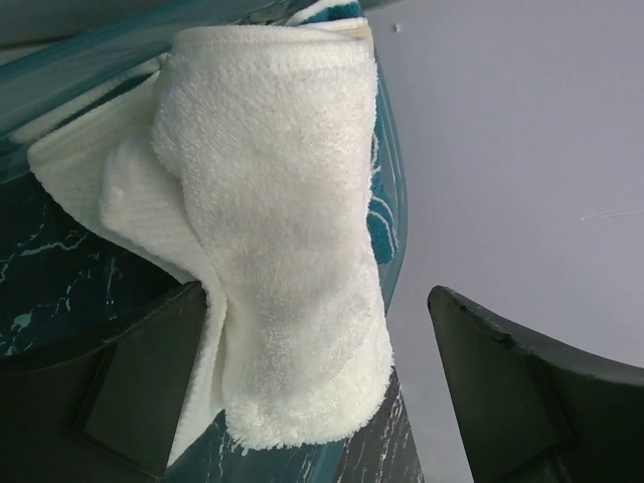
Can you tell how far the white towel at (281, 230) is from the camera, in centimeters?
Roughly 14.5 centimeters from the viewpoint.
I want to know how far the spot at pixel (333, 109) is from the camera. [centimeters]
Roughly 13.5 centimeters.
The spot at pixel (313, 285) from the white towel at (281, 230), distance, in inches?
My estimate is 1.0 inches.
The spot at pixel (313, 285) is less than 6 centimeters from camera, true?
no
